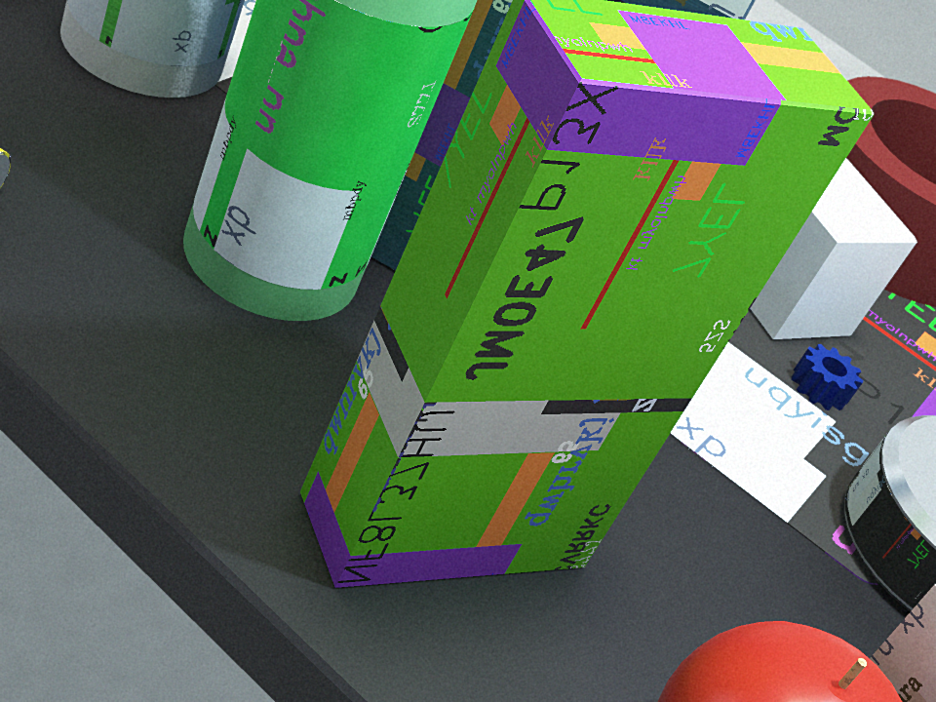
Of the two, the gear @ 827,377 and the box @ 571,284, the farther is the gear.
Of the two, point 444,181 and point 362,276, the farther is point 362,276.
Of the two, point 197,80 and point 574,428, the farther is point 197,80.
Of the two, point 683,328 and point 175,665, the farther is point 175,665.
